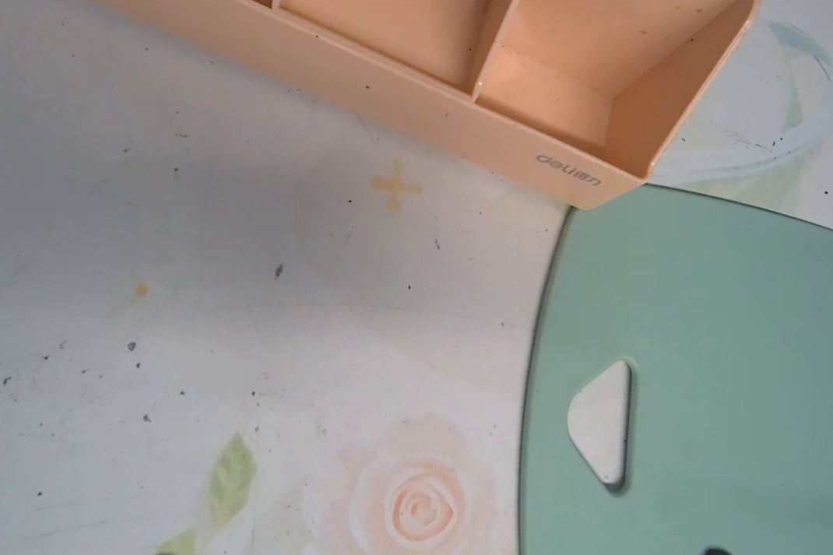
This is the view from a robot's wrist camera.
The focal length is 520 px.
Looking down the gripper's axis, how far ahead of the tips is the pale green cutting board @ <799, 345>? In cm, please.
Roughly 18.0 cm ahead of the tips.
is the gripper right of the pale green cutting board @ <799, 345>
nope
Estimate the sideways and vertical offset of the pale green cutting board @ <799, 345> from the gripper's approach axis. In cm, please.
Move 20.3 cm to the right and 9.1 cm down.
